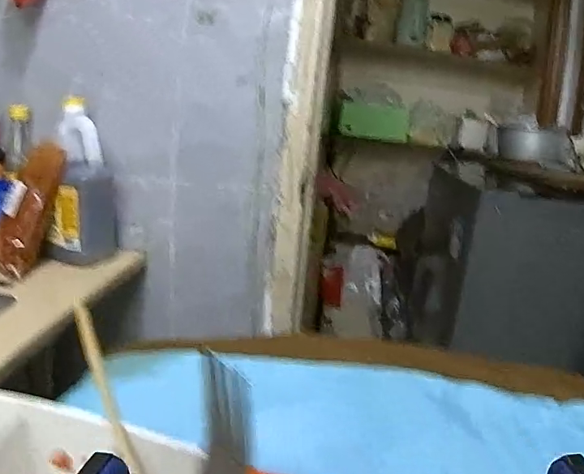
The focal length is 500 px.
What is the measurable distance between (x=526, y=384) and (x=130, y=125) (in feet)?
2.186

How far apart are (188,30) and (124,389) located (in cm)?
53.6

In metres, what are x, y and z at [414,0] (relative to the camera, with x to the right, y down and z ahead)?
(0.464, -0.972, 1.813)

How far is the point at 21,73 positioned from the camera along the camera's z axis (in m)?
0.755

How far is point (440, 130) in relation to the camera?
1900 millimetres

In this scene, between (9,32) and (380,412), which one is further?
(9,32)

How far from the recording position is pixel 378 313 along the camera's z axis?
1.722m

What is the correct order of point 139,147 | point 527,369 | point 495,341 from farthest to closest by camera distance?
point 495,341, point 139,147, point 527,369

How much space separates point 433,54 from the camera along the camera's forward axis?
6.106 feet

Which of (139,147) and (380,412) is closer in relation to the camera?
(380,412)

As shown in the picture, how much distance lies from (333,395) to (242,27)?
541 mm

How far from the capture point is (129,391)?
40.2 cm

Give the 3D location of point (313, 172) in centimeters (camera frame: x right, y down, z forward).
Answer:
(3.3, -10.2, 79.0)

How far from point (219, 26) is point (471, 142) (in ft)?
4.504

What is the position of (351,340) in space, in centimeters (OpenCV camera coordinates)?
(6.2, 10.8, 50.9)

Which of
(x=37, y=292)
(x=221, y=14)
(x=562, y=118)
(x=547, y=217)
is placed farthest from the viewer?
(x=562, y=118)

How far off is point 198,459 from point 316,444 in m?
0.198

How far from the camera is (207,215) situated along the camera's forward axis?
2.537ft

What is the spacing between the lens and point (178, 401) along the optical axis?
392mm

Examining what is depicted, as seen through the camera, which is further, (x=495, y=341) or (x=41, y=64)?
(x=495, y=341)

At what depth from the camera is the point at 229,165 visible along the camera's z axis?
2.460 feet

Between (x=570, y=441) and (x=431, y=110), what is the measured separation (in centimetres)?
173.1

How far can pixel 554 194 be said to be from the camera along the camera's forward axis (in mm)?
1068
